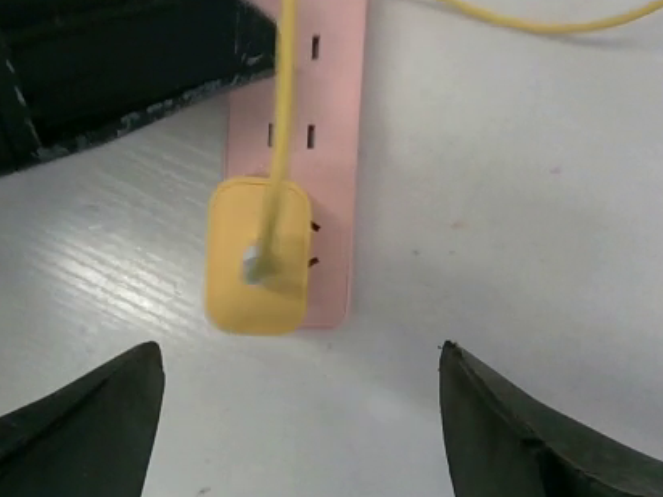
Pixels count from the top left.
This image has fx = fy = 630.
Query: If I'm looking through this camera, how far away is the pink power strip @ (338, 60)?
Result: 20.4 cm
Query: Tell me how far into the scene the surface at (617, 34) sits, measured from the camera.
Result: 23.5 cm
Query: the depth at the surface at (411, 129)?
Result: 23.6 cm
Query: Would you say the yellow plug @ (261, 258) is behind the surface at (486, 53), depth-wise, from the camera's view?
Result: Nope
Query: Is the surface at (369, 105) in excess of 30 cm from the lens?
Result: Nope
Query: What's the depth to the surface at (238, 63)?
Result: 16.5 cm
